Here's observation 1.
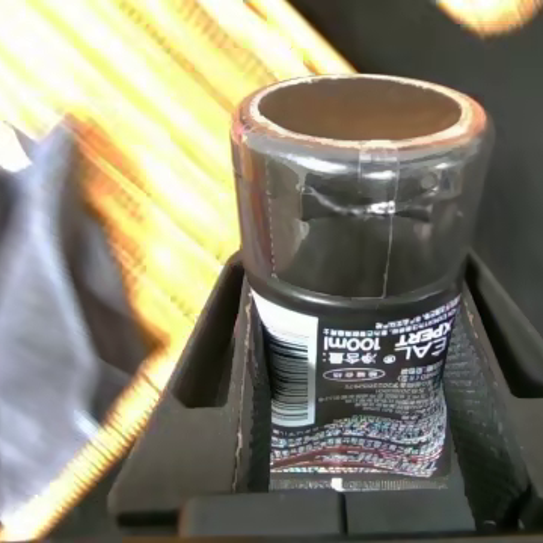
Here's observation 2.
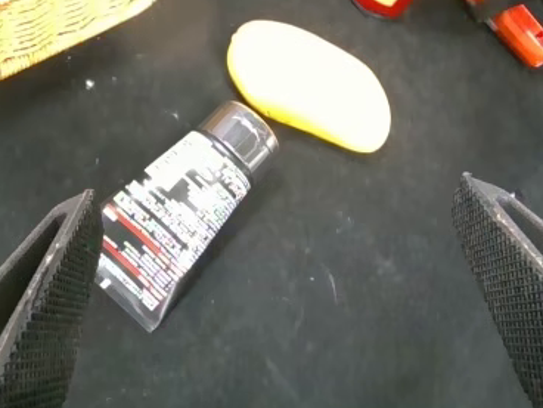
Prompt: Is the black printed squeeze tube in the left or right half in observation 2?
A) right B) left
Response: B)

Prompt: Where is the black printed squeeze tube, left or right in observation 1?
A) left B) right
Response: B)

